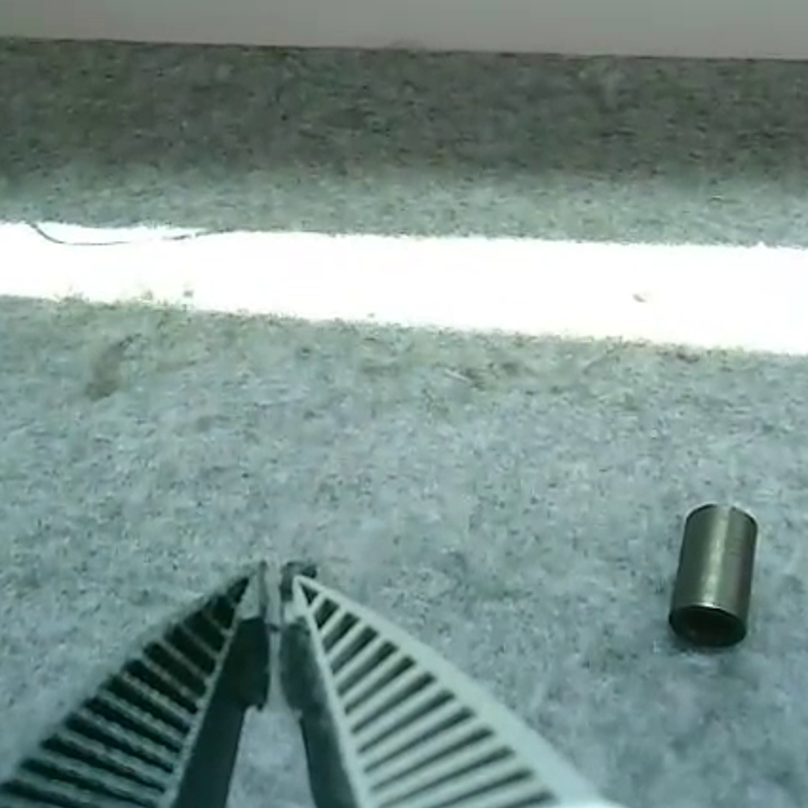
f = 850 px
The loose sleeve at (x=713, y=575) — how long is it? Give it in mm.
38

